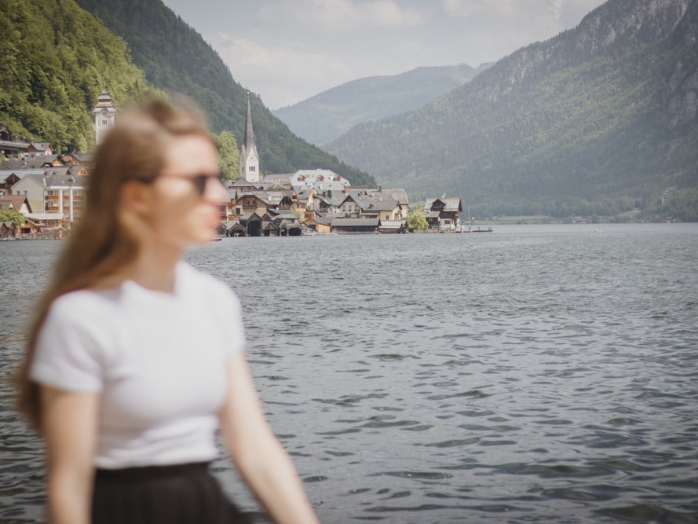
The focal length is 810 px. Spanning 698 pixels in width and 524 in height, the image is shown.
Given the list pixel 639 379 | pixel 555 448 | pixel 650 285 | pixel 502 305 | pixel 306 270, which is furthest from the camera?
pixel 306 270

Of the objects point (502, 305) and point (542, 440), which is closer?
point (542, 440)

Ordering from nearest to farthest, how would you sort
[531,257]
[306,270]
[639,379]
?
1. [639,379]
2. [306,270]
3. [531,257]

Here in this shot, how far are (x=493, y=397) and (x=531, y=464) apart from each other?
411cm

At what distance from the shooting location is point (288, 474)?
2.29 m

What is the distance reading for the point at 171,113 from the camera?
2093 mm

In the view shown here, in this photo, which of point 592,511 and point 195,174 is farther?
point 592,511

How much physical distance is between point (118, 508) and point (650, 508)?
8265 millimetres

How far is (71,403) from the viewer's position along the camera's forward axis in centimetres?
198

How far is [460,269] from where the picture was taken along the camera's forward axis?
2326 inches

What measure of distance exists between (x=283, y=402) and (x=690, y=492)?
7.07 meters

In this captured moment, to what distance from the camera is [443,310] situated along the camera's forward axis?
3026 centimetres

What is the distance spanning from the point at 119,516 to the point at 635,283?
43.2 m

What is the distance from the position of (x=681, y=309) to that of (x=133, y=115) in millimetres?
30174

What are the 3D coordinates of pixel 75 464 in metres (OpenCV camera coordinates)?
(-0.68, 0.51, 2.03)

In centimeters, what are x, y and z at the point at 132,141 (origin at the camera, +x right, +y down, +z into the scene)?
(-54, -30, 203)

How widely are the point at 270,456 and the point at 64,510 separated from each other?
21.8 inches

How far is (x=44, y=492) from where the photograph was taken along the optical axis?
967 cm

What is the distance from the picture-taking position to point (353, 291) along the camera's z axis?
3897cm

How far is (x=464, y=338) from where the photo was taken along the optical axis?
892 inches

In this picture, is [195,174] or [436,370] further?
[436,370]

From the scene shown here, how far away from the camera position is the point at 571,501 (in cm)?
928

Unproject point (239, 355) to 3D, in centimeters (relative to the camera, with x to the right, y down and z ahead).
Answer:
(-31, 26, 229)
